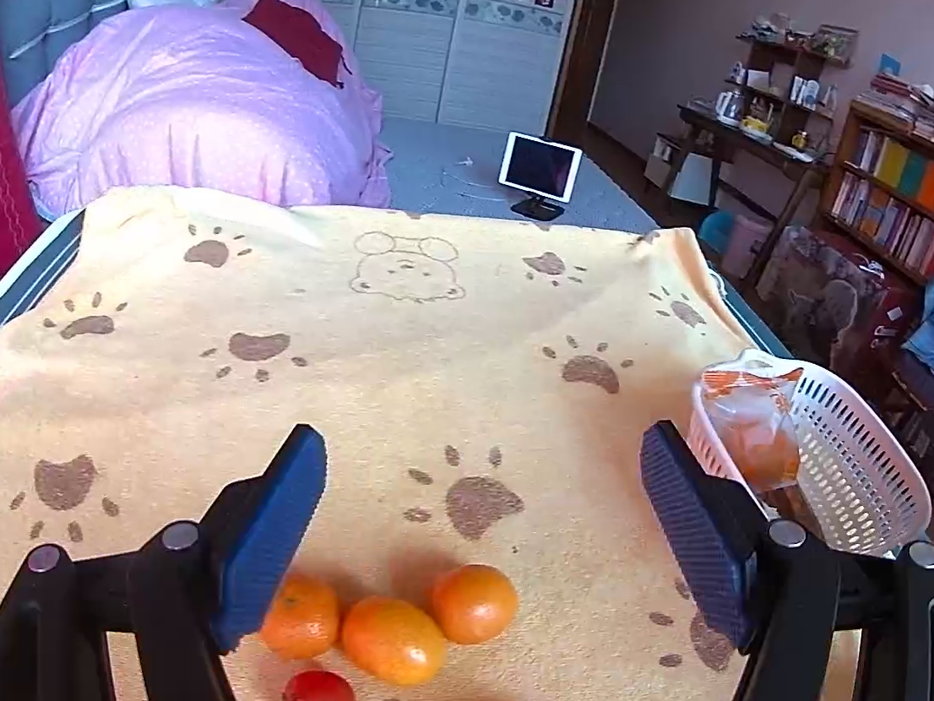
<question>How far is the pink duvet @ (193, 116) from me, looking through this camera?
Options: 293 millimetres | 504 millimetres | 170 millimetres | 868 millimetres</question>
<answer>868 millimetres</answer>
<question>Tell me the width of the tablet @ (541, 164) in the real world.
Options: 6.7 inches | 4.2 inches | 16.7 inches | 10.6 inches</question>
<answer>6.7 inches</answer>
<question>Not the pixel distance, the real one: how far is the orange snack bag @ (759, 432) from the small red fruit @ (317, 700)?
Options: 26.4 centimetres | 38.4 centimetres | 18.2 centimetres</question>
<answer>26.4 centimetres</answer>
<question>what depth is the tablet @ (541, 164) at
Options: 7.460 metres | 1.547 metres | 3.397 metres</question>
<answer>1.547 metres</answer>
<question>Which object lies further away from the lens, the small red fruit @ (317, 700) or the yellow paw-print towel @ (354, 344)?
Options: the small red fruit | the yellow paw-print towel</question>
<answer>the yellow paw-print towel</answer>
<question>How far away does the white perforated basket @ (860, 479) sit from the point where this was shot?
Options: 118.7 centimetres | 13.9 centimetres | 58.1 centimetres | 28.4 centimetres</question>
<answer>28.4 centimetres</answer>
